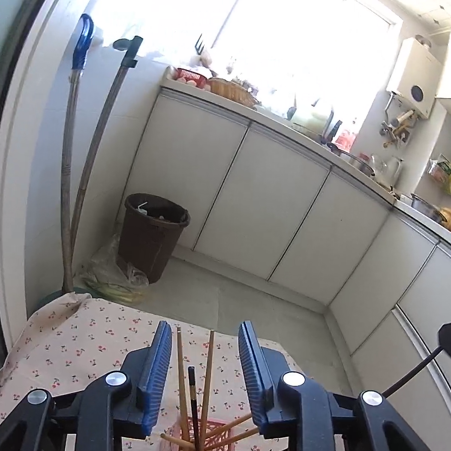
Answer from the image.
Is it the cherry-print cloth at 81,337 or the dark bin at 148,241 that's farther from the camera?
The dark bin
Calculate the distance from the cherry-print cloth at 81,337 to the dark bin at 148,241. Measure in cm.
55.1 cm
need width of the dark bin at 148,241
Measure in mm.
219 mm
